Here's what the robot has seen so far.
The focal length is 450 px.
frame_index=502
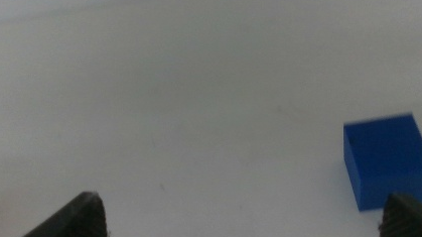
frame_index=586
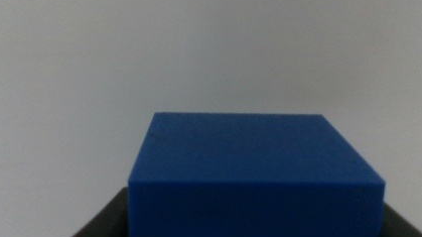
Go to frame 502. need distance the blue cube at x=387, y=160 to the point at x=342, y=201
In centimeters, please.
6.2 centimetres

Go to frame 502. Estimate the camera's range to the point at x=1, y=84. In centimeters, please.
53.6 centimetres

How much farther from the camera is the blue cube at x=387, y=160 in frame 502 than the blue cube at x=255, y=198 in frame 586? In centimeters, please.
21.6 centimetres

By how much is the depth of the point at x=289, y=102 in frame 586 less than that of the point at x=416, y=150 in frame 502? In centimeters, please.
11.4 centimetres

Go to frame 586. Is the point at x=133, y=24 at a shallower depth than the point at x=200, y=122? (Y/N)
N

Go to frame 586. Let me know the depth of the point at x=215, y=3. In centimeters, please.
19.5 centimetres

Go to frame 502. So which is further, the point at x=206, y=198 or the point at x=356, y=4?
the point at x=356, y=4

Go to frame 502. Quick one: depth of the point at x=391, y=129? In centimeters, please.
33.2 centimetres

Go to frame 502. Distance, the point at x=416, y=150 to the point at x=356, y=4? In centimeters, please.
23.4 centimetres

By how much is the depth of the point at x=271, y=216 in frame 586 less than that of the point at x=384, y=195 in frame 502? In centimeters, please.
23.3 centimetres

